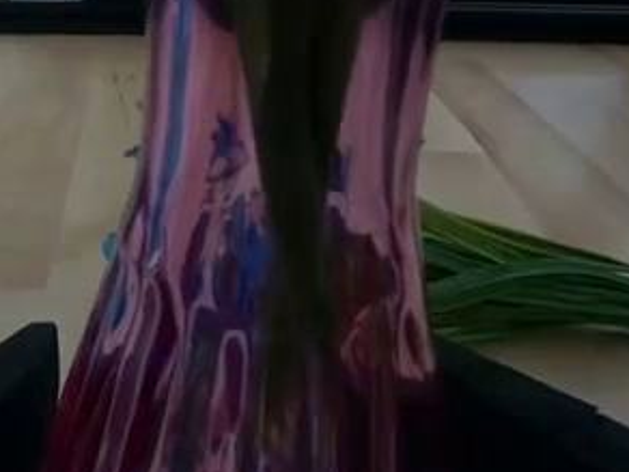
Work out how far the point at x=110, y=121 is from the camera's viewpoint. 12.7 inches, roughly.
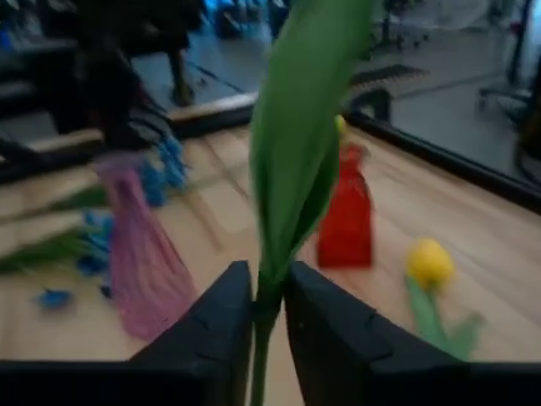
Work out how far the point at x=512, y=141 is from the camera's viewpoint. 98.3 inches, roughly.
